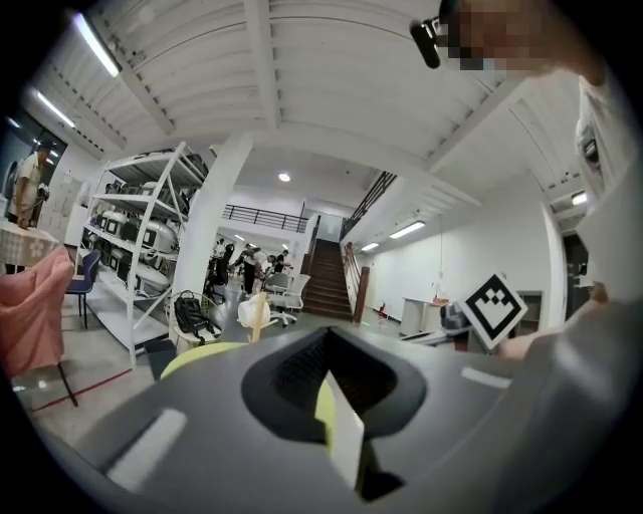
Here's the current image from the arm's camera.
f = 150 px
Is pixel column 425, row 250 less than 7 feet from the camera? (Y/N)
N
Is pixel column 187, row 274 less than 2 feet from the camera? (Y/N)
N
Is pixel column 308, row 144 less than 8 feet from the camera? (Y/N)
Y
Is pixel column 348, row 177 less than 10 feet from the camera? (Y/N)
N
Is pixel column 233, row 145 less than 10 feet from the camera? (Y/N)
Y
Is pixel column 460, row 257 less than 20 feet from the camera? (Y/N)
Y
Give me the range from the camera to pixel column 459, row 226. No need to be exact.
About 7 feet
